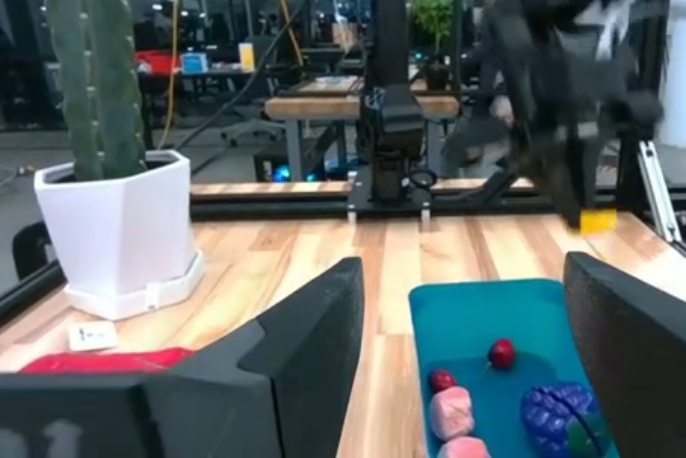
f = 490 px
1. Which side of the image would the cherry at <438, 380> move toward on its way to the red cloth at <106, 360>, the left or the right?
left
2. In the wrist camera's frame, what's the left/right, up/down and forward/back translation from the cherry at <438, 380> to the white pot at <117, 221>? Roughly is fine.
left by 295 mm, then up by 113 mm, then forward by 87 mm
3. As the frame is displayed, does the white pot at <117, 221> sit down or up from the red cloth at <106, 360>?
up
